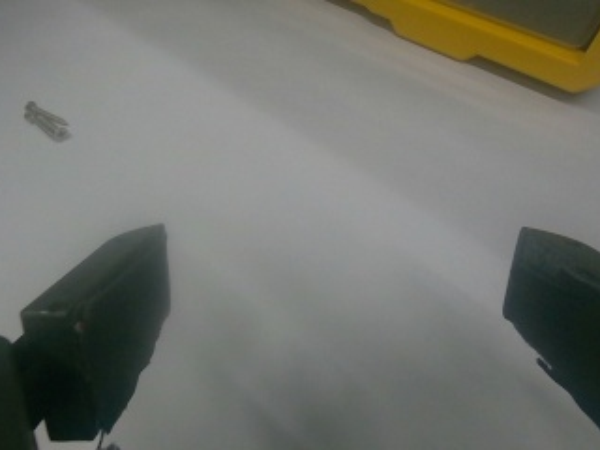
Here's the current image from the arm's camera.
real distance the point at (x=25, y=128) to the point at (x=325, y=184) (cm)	16.2
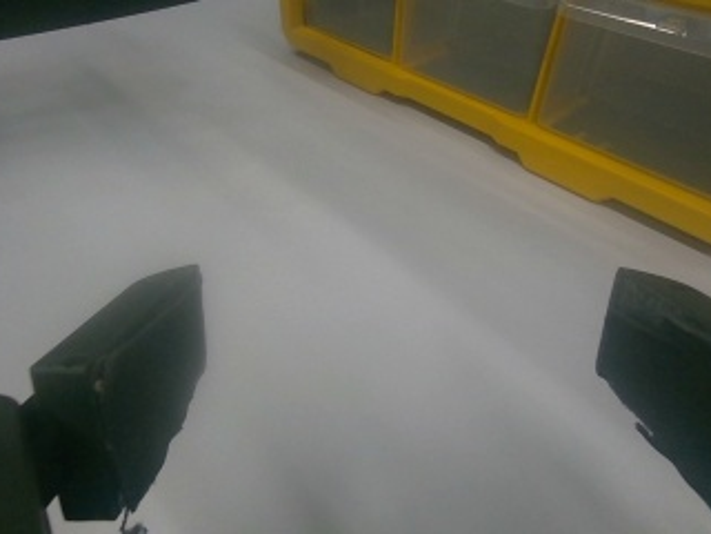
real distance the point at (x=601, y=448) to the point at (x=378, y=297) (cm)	11.1
